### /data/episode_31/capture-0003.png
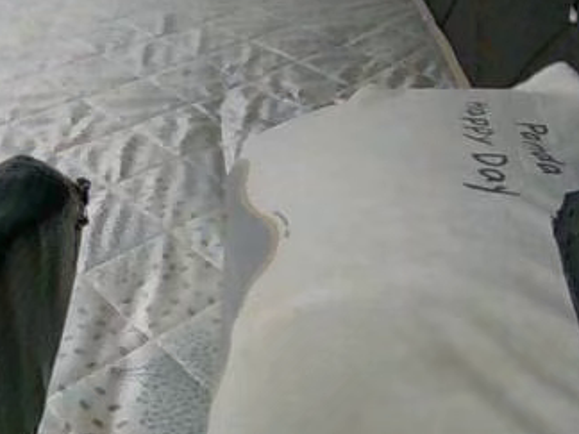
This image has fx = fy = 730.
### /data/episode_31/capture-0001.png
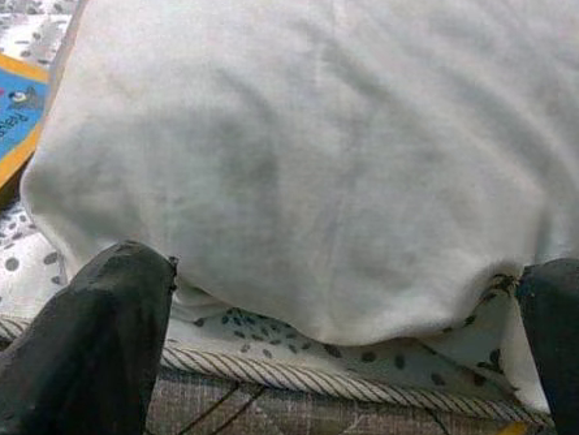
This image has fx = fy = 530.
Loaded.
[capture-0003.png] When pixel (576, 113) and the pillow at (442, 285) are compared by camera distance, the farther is pixel (576, 113).
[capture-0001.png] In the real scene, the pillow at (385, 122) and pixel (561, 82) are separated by 7.0 cm, point to point.
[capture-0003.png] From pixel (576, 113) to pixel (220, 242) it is 32.5 cm.
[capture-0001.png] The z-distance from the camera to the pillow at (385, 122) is 18.6 cm.
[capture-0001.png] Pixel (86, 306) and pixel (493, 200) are 15.5 cm apart.
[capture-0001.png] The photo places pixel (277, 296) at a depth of 21.7 cm.
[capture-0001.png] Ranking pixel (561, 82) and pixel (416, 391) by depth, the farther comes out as pixel (416, 391).
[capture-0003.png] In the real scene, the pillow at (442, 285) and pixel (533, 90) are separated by 31.1 cm, point to point.
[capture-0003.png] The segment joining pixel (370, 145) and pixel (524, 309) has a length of 19.3 cm.
